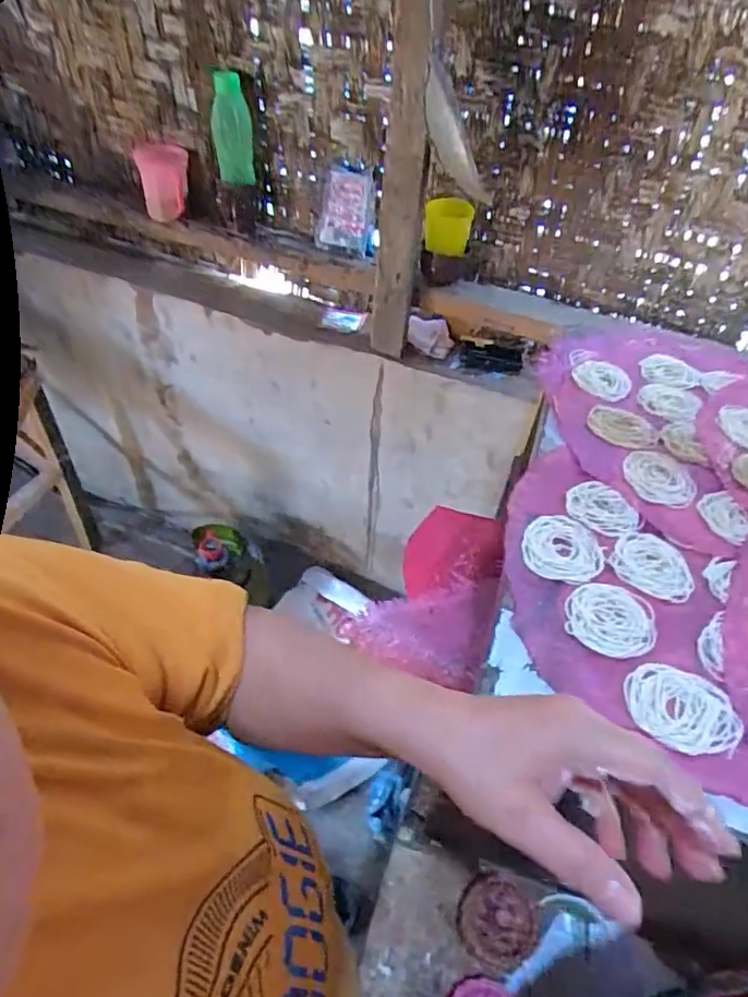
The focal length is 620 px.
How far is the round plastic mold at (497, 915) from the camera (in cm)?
54.3
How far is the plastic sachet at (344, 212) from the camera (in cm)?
108.3
